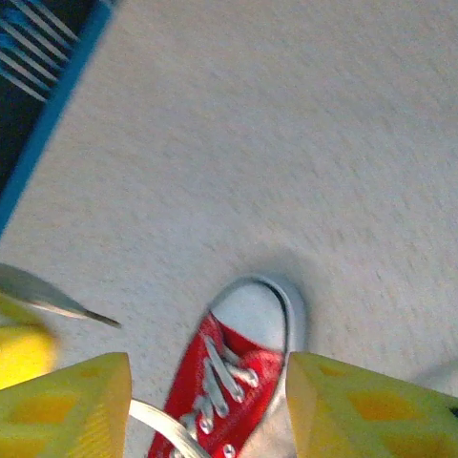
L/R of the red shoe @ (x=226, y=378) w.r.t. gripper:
right
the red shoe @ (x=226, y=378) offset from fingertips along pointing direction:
13 centimetres
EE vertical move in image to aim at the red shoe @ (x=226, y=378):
down
